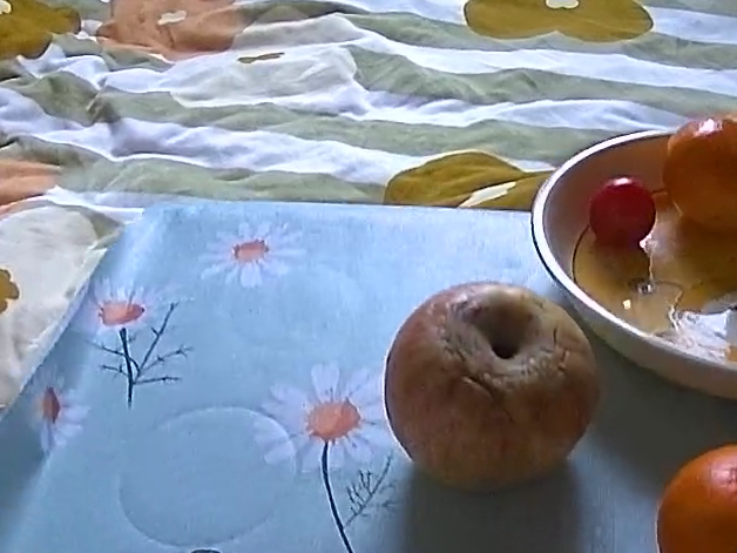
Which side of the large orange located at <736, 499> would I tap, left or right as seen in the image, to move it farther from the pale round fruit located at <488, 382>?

left

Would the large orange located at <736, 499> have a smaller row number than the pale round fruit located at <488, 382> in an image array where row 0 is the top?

no

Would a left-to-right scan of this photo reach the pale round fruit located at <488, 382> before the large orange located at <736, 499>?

yes

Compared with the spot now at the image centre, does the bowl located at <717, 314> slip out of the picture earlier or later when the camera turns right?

later

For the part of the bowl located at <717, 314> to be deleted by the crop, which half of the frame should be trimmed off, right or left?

right

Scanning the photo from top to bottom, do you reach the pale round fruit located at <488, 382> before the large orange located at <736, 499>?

yes

